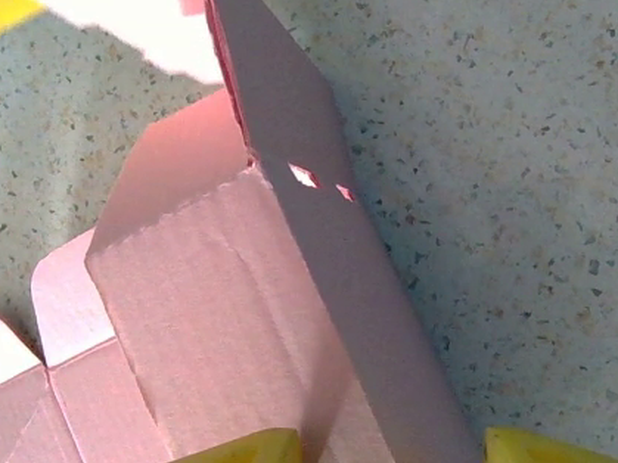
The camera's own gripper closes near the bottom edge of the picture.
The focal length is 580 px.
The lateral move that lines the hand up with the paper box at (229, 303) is 2.7 cm left.
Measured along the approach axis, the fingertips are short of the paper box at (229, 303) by 1.3 cm.
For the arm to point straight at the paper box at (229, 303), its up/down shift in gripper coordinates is 2.1 cm up.
